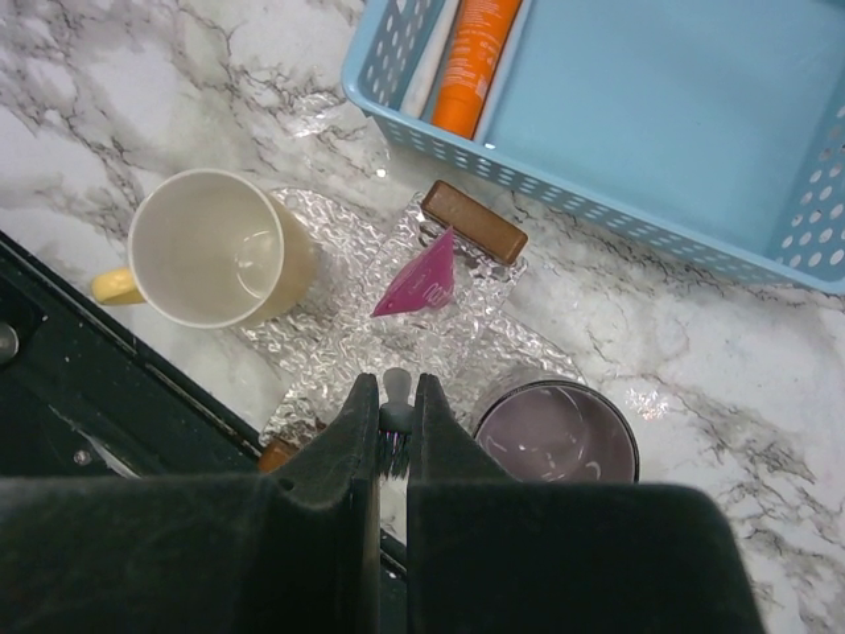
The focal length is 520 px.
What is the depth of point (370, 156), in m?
0.358
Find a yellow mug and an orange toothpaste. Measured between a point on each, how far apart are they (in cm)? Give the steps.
Yellow mug: at (221, 258), depth ≈ 34.0 cm
Orange toothpaste: at (485, 20), depth ≈ 32.8 cm
Difference across the image ≈ 22.9 cm
Depth difference = 34.0 - 32.8 = 1.2 cm
Straight-line distance = sqrt(difference across the image^2 + depth difference^2) = sqrt(22.9^2 + 1.2^2) = 22.9 cm
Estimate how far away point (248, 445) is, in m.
0.370
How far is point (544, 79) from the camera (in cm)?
35.0
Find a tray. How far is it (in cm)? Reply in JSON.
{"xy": [679, 124], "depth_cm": 34.6}
